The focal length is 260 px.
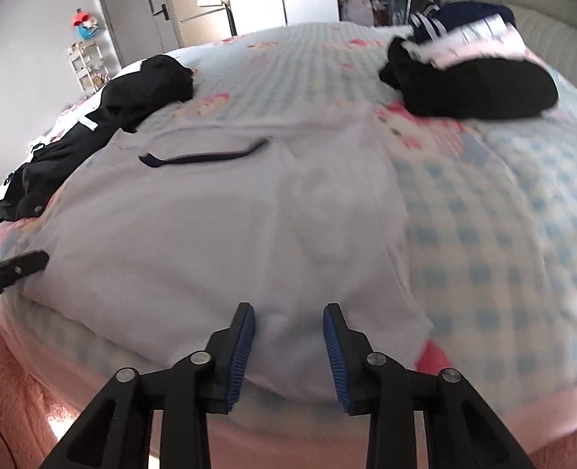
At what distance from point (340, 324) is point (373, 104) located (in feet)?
1.040

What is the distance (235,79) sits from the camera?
46.8cm

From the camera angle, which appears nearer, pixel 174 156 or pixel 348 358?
pixel 348 358

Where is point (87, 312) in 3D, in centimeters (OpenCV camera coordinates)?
(-14.3, 5.4, 13.2)

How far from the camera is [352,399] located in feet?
0.201

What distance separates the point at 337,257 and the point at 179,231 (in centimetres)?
10.3

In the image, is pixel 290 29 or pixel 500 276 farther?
pixel 290 29

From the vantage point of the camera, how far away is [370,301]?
0.112 m

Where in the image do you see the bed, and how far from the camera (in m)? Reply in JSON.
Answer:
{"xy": [496, 207], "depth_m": 0.146}

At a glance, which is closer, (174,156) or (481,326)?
(481,326)

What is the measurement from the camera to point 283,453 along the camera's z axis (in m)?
0.089

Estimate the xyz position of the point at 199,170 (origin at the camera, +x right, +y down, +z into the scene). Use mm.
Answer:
(-82, -60, 218)

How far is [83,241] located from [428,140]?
1.146 feet

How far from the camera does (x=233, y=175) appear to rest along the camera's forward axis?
0.197 m

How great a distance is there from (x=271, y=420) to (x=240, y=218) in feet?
0.383

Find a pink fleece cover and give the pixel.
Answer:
[40,394]

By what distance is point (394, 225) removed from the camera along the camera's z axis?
5.37 inches

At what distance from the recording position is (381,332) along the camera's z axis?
4.12 inches

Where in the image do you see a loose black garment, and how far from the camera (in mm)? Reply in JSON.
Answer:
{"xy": [95, 115], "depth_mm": 391}

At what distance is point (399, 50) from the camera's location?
0.326m

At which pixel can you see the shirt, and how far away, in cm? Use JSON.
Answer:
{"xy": [214, 232], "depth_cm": 15.2}
